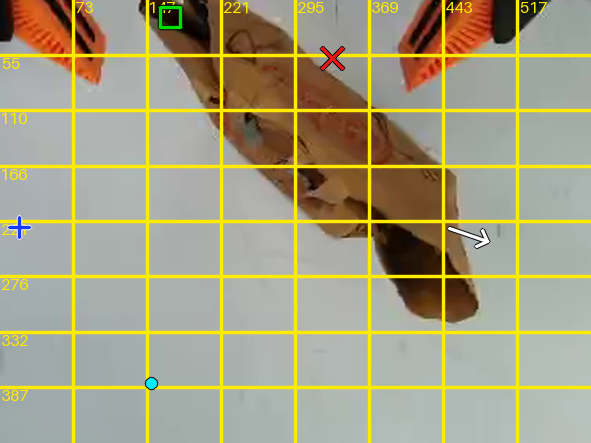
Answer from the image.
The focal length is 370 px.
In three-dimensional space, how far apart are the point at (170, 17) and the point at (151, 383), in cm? 57.2
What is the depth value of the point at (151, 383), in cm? 63.9
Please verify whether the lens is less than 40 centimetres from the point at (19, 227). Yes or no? No.
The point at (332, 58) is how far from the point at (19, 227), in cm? 64.0
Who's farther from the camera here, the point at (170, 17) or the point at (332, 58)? point at (332, 58)
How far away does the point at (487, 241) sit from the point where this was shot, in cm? 60.6
